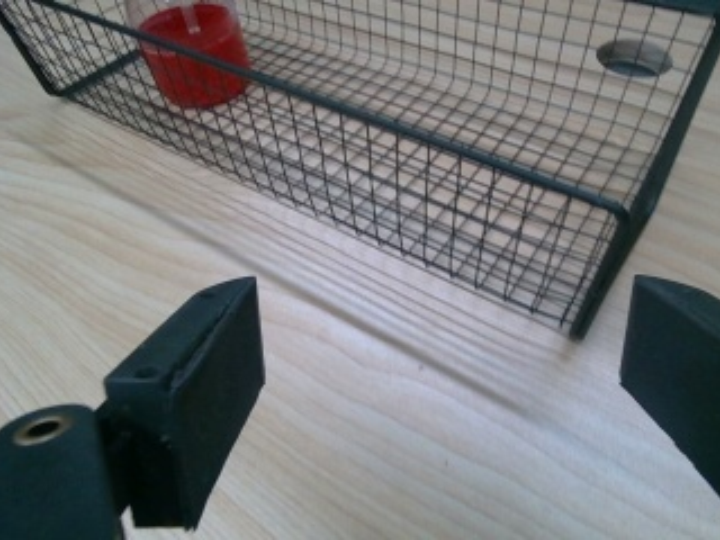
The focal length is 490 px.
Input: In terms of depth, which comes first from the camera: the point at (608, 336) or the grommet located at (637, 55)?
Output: The point at (608, 336).
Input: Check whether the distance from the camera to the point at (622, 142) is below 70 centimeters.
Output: Yep.
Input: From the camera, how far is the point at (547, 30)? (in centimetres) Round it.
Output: 35 centimeters.
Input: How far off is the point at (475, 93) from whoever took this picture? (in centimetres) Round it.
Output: 31 centimeters.
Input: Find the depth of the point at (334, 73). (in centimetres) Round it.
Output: 34 centimeters.
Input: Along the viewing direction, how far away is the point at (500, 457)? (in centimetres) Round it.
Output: 18 centimeters.
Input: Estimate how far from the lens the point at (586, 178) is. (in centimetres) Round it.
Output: 26 centimeters.
